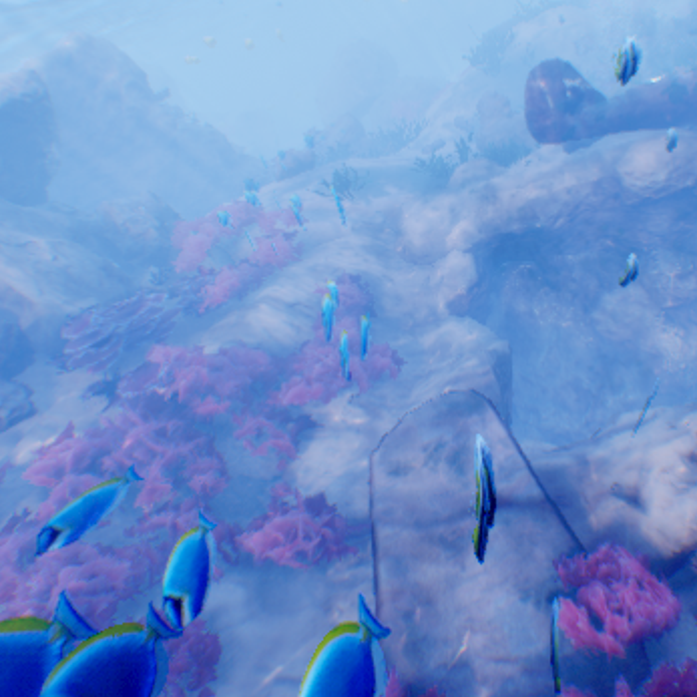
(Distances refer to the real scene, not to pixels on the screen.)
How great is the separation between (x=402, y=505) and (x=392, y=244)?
1121 centimetres

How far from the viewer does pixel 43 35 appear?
3820 centimetres

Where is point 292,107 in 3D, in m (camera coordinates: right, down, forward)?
(-4.86, -21.55, 55.89)

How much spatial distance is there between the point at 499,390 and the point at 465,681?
598 cm

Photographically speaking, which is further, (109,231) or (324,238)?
(109,231)

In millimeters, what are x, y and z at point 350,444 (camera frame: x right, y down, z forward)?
(133, 1589, 11831)

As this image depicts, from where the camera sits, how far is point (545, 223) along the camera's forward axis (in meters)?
15.2

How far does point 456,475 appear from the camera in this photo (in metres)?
7.94

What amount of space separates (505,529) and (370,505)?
169 cm

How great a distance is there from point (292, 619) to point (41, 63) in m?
23.2

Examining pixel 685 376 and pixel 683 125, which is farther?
pixel 685 376

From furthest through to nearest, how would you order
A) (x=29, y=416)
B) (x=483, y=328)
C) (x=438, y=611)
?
(x=483, y=328), (x=29, y=416), (x=438, y=611)

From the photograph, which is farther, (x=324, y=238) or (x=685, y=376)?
(x=324, y=238)

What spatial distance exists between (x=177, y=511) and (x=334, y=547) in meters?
2.38

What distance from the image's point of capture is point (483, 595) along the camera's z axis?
6.76 meters

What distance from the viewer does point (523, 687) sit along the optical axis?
604 centimetres

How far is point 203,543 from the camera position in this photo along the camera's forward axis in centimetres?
410

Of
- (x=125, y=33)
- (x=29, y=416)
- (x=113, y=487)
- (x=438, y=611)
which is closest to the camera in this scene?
(x=113, y=487)

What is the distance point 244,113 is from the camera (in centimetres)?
4650

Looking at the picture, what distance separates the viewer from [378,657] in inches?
112

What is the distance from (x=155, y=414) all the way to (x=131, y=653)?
9.96 meters

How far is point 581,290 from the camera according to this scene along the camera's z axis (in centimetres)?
1634

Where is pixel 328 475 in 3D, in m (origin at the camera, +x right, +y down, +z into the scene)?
(-0.23, 1.98, 11.29)
